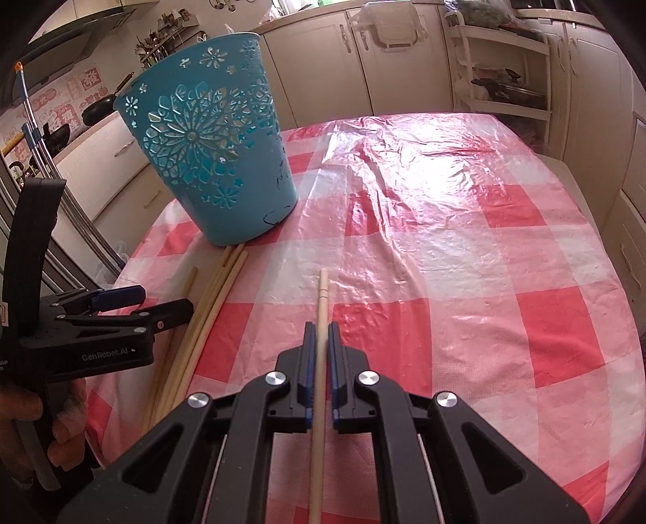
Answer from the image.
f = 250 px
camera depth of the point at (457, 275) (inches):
5
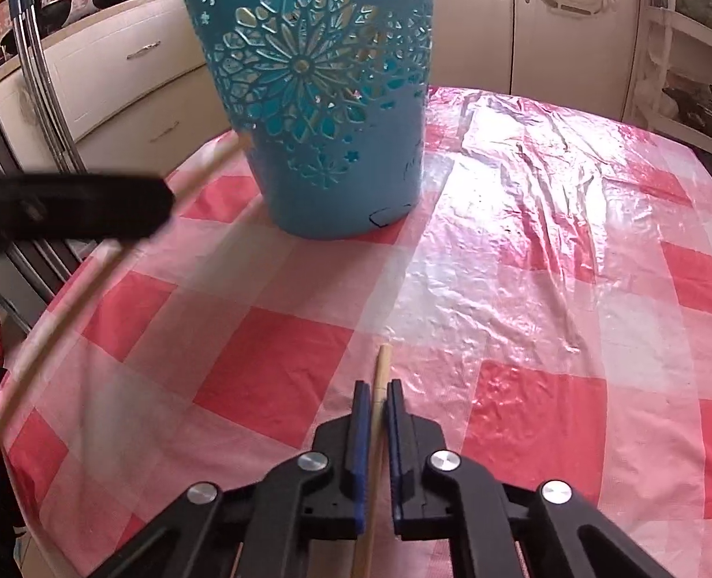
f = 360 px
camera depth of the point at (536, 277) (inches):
6
